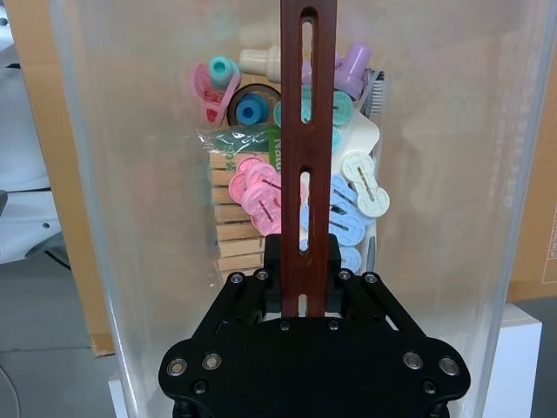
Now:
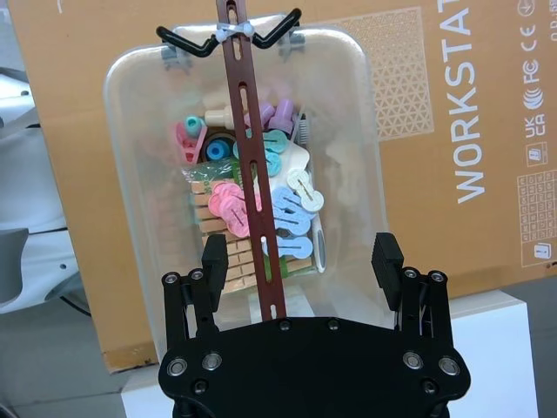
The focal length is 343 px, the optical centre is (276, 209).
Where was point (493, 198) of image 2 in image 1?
[527, 210]
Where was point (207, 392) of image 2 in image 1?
on the gripper
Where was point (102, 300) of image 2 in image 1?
[89, 281]
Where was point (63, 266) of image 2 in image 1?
[46, 225]
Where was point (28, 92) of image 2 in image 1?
[6, 22]
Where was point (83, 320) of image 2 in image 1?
[67, 276]
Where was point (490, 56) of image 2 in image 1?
out of view
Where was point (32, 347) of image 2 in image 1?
[12, 298]
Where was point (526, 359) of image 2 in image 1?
[529, 376]
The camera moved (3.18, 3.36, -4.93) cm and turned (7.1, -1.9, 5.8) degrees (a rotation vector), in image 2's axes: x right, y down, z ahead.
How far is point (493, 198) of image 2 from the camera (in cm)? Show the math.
In image 1: (527, 210)
Lens distortion: small
Corrected for the turn = (527, 210) rotated by (-7.1, 1.9, -5.8) degrees = (547, 226)
Shift in x = 547 - 493 = 54 px
Pixels from centre = 547 - 276 = 271 px
Depth = (focal length * move right - pixels from centre * move ahead) / shift = (343 * 3.18 - 271 * (-4.93)) / 54 = (1090.74 - (-1336.03)) / 54 = 2426.77 / 54 = 44.9 cm
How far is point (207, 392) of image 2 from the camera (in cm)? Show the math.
In image 1: it moves with the camera, so can't triangulate
Depth by eye ~ 10.0 cm
